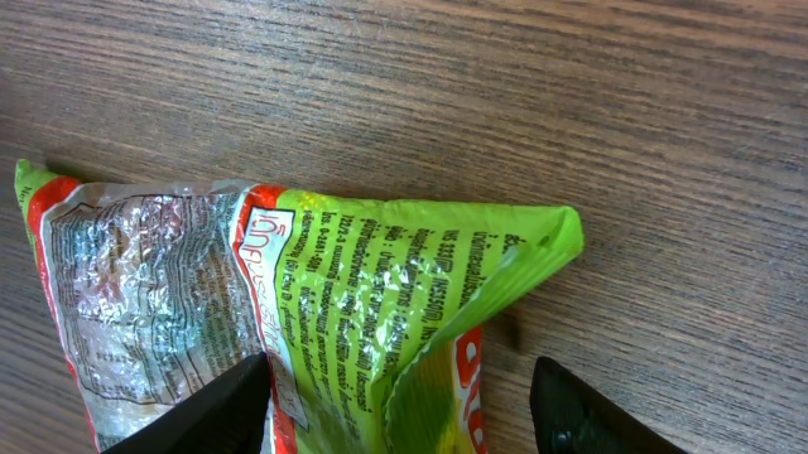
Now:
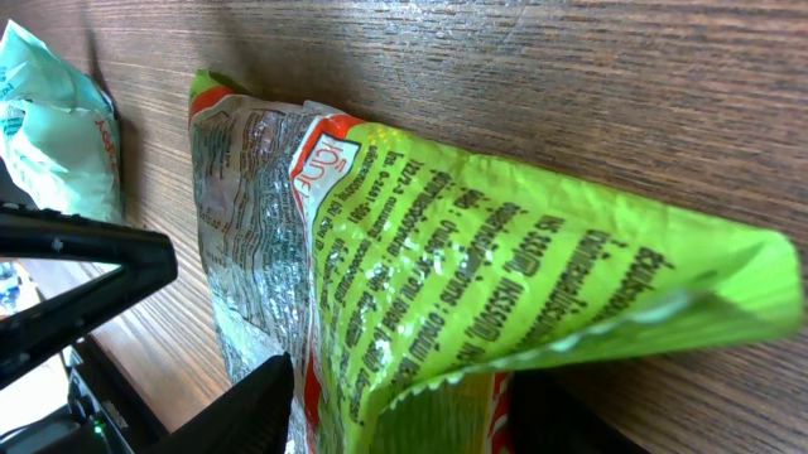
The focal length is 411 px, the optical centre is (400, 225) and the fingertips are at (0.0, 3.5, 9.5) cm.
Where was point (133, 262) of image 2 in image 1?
out of view
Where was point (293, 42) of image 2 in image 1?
[145, 114]
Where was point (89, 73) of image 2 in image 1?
out of view
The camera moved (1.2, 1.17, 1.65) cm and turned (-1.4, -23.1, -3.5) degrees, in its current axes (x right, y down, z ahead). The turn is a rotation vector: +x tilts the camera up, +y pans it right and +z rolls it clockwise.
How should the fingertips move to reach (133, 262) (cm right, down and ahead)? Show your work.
Same point in image 1: out of view, so can't triangulate
Depth ≈ 13.4 cm
Right of the camera = (x − centre x) × depth / focal length = (133 − 400) × 13.4 / 411 = -8.7 cm
Down from the camera = (y − centre y) × depth / focal length = (262 − 225) × 13.4 / 411 = 1.2 cm
Offset = (right, down, depth) − fingertips = (-8.7, 1.2, 13.4) − (0.0, 3.5, 9.5) = (-8.7, -2.3, 3.9) cm
If I closed now, would that point be between the fingertips? no
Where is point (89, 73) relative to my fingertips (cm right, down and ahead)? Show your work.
Same point in image 1: out of view, so can't triangulate
Depth ≈ 22.2 cm
Right of the camera ≈ -17.0 cm
Down from the camera ≈ -8.3 cm
Offset = (right, down, depth) − fingertips = (-17.0, -8.3, 22.2) − (0.0, 3.5, 9.5) = (-17.0, -11.8, 12.7) cm
If I closed now, would that point be between the fingertips? no
